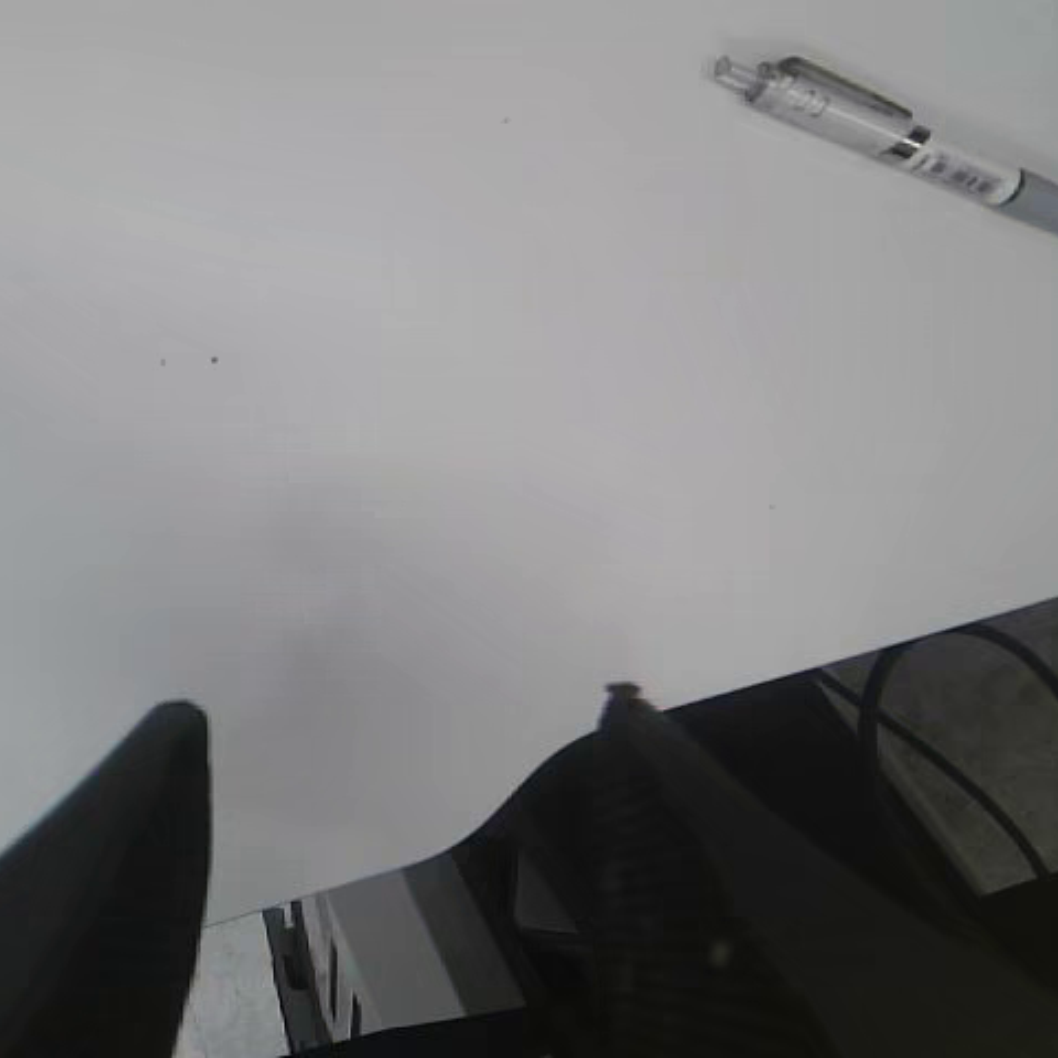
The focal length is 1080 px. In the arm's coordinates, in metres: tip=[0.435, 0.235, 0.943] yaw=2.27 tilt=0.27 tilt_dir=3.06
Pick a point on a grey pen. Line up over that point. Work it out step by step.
Grey pen: at (794, 89)
Spot straight below the gripper: (269, 493)
Error right in the image ≈ 0.141 m
Error up in the image ≈ 0.107 m
Image right, in the arm's axes = (cos(yaw), sin(yaw)) = (cos(2.27), sin(2.27)) = (-0.644, 0.765)
Image up, in the arm's axes = (-sin(yaw), cos(yaw)) = (-0.765, -0.644)
Move = error right · image right + error up · image up = 0.141 · (-0.644, 0.765) + 0.107 · (-0.765, -0.644) = (-0.173, 0.039) m
New position = tip + move = (0.435, 0.235) + (-0.173, 0.039) = (0.262, 0.274) m
Length of the move = √((-0.173)² + 0.039²) = 0.177 m
Lined up to begin with (within 0.02 m)? 0.177 ≥ 0.02, so no
